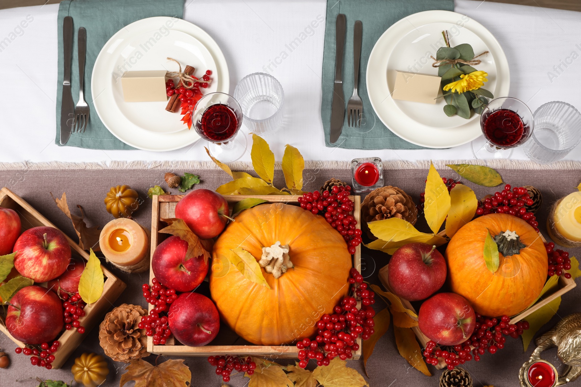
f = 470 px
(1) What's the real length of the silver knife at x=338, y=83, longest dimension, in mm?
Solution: around 249 millimetres
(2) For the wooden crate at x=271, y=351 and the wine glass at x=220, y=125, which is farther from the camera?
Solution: the wine glass
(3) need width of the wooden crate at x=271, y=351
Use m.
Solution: around 0.383 metres
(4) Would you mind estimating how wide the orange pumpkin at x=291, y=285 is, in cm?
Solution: around 20.9 centimetres
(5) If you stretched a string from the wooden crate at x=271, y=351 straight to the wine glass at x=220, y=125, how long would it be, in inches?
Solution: around 15.8 inches
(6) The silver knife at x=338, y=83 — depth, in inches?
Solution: around 35.9 inches
